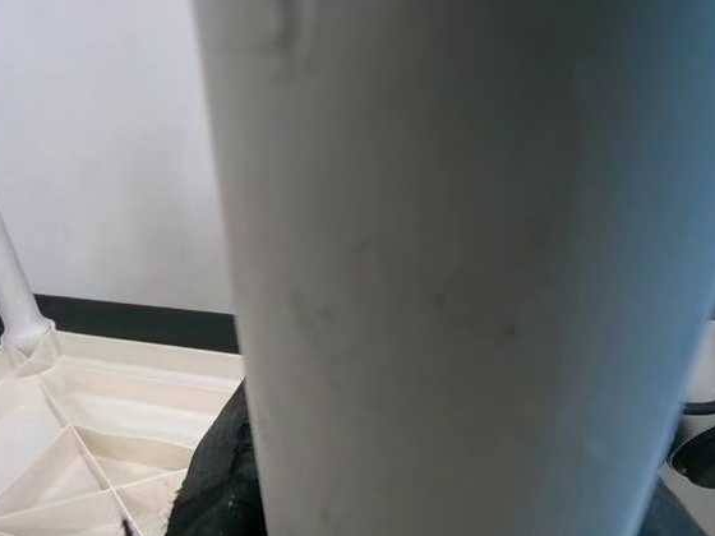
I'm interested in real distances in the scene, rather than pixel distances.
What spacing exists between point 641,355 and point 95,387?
19.83 inches

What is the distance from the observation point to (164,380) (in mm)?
474

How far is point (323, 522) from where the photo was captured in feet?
0.216

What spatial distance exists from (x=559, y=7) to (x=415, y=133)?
0.053ft

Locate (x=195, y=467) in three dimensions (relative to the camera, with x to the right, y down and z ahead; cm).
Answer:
(-2.3, 2.8, 7.2)

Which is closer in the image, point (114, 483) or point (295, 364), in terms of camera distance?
point (295, 364)

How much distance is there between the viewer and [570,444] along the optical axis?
61 millimetres

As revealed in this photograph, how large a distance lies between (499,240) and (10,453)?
48.3 cm

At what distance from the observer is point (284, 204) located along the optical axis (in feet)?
0.192

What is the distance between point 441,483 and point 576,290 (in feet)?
0.091

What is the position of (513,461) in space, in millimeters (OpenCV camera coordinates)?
(18, 23, 60)

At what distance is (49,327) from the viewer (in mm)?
466

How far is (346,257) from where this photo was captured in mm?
54

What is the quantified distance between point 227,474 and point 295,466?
0.41 inches

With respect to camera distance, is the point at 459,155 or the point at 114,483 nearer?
the point at 459,155

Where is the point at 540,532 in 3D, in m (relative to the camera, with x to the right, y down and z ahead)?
(0.023, 0.034, 0.064)

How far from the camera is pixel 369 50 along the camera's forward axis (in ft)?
0.161

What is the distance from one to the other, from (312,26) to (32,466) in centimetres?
45.5

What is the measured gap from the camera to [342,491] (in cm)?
6.4

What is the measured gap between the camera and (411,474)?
6.1cm

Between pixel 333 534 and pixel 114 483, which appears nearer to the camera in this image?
pixel 333 534
